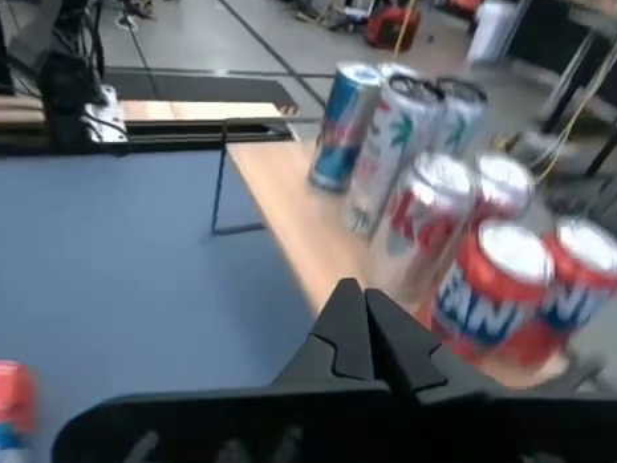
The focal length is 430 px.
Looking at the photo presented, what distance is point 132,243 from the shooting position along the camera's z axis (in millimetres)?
577

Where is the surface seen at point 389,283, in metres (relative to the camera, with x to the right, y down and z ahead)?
(0.073, 0.047, 0.383)

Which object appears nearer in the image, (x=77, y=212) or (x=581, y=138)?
(x=77, y=212)

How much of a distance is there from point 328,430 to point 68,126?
0.756 m

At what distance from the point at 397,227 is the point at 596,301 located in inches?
6.13

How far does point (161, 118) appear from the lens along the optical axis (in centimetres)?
79.9

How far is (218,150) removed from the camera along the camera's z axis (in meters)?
0.798

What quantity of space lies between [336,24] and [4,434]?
4845mm

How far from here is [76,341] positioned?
0.457m

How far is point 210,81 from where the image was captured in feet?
9.285

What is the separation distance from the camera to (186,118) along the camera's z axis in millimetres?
821

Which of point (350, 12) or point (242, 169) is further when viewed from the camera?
point (350, 12)

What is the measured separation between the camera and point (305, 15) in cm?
450.8

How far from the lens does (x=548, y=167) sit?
9.280 ft

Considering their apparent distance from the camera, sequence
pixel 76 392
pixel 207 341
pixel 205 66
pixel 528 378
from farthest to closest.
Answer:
pixel 205 66
pixel 207 341
pixel 76 392
pixel 528 378

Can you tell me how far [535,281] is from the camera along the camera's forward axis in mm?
265

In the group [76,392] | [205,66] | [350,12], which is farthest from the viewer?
[350,12]

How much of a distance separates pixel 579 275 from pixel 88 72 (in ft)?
2.227

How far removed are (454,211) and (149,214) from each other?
454 mm

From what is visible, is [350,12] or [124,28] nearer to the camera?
[124,28]

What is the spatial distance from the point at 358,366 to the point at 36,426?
435 millimetres

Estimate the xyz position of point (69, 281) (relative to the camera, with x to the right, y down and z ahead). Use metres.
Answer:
(-0.277, 0.059, 0.509)

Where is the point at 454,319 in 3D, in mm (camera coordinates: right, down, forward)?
(103, 62, 297)
